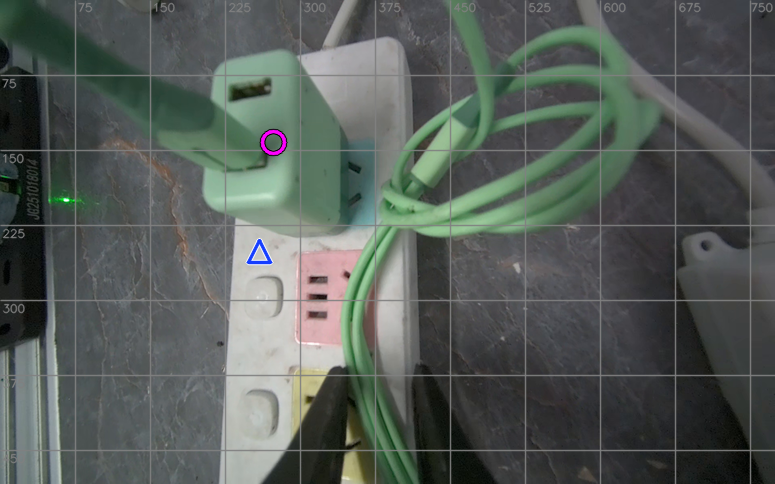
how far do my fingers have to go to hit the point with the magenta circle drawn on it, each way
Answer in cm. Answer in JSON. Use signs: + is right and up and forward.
{"right_cm": -2.5, "up_cm": 7.6, "forward_cm": 0.6}
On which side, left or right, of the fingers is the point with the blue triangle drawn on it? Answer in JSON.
{"estimate": "left"}
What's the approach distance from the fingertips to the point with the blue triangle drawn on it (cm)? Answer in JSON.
{"estimate_cm": 3.8}
